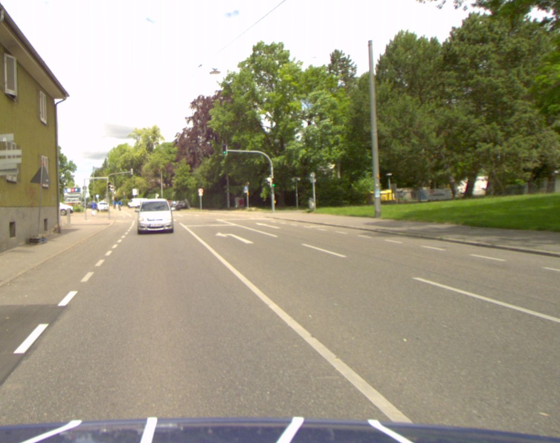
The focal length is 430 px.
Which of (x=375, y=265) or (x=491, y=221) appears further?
(x=491, y=221)

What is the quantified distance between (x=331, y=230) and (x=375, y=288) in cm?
1305

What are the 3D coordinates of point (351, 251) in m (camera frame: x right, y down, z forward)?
(1.83, 0.85, 13.59)

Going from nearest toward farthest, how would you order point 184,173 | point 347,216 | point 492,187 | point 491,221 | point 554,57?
point 554,57, point 491,221, point 347,216, point 492,187, point 184,173

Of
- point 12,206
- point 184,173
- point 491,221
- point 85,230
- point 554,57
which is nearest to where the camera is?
point 12,206

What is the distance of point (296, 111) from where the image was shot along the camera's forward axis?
170 feet

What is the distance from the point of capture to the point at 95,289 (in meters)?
7.45

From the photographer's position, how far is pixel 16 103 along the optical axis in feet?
41.5

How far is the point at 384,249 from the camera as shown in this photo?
1441 centimetres

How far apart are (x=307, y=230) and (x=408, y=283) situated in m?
12.4

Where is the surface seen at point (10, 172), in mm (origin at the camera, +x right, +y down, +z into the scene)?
(-7167, -1301, 10084)

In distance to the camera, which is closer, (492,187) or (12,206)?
(12,206)

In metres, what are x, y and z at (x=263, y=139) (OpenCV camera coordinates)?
(-2.20, -8.96, 48.59)

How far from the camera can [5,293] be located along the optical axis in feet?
23.2

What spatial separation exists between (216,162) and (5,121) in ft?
138

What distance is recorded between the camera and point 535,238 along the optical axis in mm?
15928

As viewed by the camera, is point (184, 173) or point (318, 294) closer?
point (318, 294)

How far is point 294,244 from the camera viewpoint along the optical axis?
1523 centimetres

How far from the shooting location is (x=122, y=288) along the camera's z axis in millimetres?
7733

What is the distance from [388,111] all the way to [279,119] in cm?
1136

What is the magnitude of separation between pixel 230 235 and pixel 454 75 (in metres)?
29.9

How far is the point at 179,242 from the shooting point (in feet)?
52.4

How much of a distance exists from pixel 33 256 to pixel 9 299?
18.0ft
